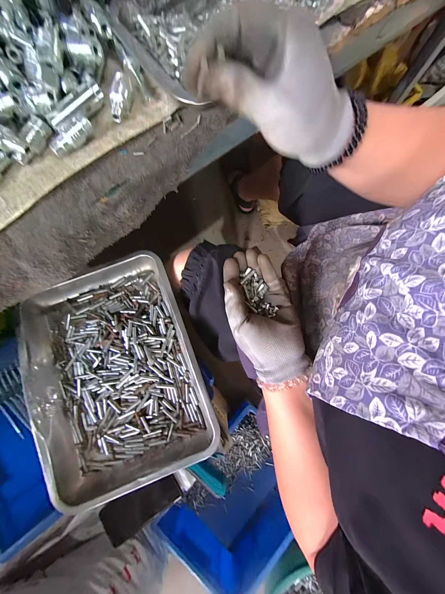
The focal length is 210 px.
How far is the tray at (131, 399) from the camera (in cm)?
35.6
